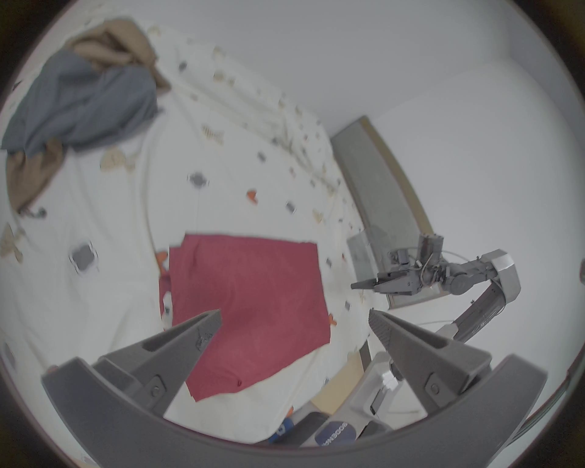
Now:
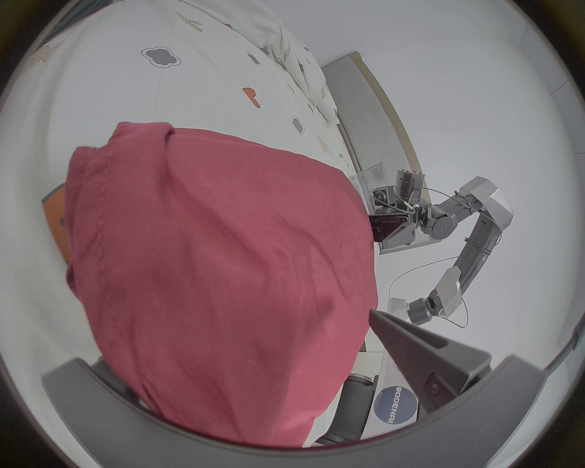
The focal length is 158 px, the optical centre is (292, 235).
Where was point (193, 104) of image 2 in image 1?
[216, 214]
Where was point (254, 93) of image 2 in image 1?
[255, 193]
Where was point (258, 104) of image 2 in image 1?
[257, 201]
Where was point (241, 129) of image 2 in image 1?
[242, 224]
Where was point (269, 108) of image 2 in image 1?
[266, 201]
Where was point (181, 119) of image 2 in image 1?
[210, 224]
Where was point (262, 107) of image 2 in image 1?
[260, 202]
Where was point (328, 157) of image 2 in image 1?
[322, 225]
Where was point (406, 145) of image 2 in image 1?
[411, 200]
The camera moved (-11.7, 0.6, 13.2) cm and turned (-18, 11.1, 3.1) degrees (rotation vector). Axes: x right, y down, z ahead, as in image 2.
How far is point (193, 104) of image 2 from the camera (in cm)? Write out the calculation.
In image 1: (216, 214)
Lens distortion: too large to triangulate
Depth by eye ≈ 10.8 cm
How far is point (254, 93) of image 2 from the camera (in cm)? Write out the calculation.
In image 1: (255, 193)
Lens distortion: too large to triangulate
Depth by eye ≈ 19.7 cm
